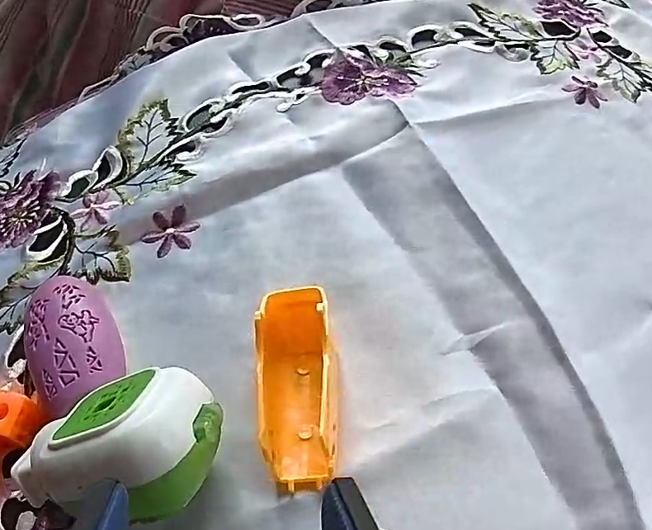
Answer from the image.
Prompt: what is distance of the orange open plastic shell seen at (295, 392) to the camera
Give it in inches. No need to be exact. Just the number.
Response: 7

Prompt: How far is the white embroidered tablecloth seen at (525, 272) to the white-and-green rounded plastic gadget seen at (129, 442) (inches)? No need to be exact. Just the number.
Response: 7

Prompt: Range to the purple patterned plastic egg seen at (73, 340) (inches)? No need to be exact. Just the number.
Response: 7

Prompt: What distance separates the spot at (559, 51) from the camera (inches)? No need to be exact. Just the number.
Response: 12

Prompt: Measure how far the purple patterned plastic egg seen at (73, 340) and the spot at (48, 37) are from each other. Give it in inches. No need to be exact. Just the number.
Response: 16

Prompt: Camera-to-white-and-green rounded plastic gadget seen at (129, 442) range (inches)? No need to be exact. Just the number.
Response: 5

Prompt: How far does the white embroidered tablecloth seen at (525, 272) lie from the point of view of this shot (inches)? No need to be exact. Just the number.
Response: 8

